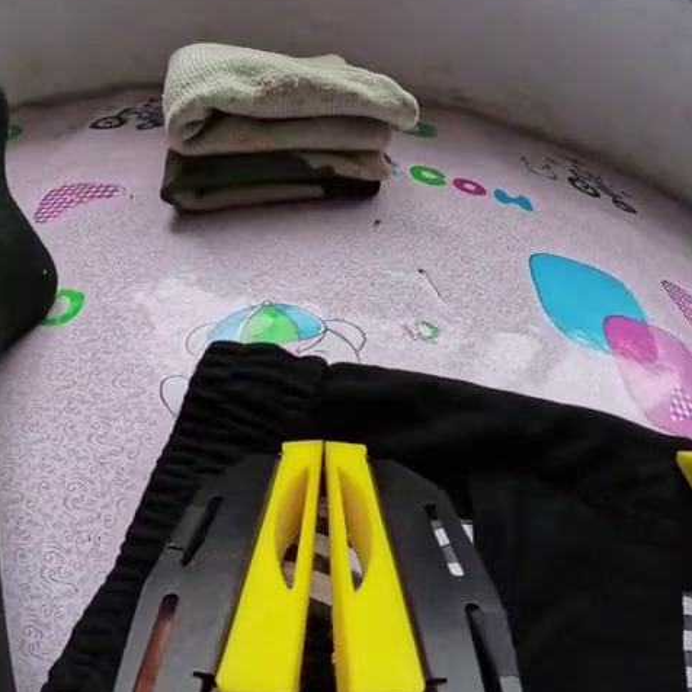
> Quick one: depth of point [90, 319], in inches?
About 12.8 inches
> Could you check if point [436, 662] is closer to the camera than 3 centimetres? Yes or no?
No
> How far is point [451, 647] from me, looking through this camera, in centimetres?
About 5.9 centimetres
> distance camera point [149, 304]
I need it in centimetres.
About 34.1 centimetres
